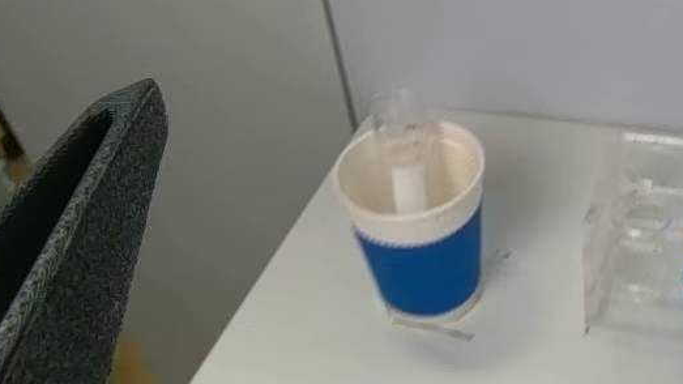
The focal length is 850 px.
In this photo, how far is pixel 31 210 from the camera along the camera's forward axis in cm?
9.8

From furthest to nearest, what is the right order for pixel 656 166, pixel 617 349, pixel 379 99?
1. pixel 379 99
2. pixel 656 166
3. pixel 617 349

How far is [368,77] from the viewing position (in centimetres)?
65.8

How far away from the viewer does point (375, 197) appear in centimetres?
47.5

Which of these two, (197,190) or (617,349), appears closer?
(617,349)

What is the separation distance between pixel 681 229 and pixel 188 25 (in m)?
0.42

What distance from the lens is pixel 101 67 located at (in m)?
0.80

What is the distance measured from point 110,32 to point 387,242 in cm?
41.7

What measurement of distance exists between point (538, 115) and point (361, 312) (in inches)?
8.32

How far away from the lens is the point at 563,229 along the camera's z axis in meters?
0.53

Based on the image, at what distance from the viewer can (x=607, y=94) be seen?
1.873ft

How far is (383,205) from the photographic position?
47.7cm

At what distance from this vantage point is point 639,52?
53.6 centimetres

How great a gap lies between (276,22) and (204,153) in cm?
20.8

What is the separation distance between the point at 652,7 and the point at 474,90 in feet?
0.51

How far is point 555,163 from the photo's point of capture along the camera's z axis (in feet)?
1.91

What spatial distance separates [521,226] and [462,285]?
86 mm

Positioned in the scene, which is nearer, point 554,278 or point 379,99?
point 554,278

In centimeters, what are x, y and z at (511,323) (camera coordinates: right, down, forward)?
(9.9, 7.5, 48.4)

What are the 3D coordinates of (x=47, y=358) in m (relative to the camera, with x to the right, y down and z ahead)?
(-0.028, 0.016, 0.087)

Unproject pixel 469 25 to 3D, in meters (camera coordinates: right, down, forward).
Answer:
(0.091, -0.117, 0.580)

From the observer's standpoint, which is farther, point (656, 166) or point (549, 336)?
point (656, 166)

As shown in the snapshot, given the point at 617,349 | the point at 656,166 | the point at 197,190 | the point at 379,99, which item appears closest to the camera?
the point at 617,349
